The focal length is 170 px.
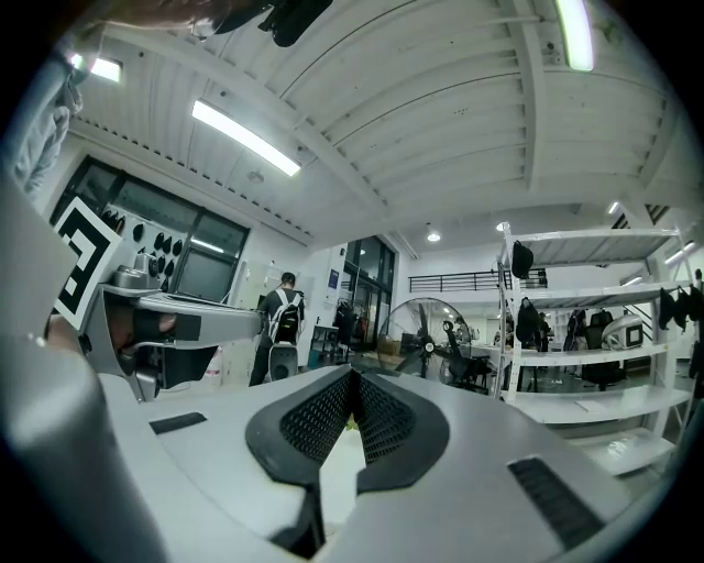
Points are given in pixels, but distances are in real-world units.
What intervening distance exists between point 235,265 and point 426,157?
127.74 inches

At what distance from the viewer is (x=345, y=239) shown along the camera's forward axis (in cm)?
298.2

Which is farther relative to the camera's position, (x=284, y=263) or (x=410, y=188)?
(x=284, y=263)

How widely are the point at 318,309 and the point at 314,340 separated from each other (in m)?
0.673

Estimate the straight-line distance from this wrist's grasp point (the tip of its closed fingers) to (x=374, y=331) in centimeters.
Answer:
589.9

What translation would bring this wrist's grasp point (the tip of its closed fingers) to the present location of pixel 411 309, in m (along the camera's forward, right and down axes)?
(1.216, 0.496, 0.159)

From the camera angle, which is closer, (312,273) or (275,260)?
(275,260)

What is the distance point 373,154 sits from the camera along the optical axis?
1521 millimetres

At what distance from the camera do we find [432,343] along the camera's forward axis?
1151 millimetres

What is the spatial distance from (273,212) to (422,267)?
21.568 feet

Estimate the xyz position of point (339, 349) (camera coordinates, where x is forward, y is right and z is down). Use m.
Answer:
(4.021, -0.339, 1.645)

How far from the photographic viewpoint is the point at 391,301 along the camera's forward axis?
6.729 meters

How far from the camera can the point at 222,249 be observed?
8.026 feet

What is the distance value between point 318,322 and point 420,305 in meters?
2.721

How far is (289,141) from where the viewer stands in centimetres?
140.8

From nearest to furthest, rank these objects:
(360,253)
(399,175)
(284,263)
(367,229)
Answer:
(399,175) < (367,229) < (284,263) < (360,253)

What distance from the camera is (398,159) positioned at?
153.9 cm

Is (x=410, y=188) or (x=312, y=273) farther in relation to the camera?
(x=312, y=273)

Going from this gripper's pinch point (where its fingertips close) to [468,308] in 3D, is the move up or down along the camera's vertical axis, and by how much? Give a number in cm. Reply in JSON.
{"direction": "down", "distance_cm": 89.8}

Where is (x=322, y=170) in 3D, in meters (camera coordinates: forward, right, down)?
(1.820, -0.373, -1.409)

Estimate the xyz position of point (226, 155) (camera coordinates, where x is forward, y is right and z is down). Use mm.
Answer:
(1523, -1653, -1678)

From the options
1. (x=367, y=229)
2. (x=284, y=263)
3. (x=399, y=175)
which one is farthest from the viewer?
(x=284, y=263)

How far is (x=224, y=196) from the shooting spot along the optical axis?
2138mm

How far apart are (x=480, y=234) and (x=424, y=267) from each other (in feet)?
9.110

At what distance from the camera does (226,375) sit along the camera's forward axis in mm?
1770

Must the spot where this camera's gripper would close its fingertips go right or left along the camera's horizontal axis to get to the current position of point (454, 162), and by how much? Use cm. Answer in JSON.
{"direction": "right", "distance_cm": 110.5}

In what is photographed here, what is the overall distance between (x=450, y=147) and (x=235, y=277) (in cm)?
337.9
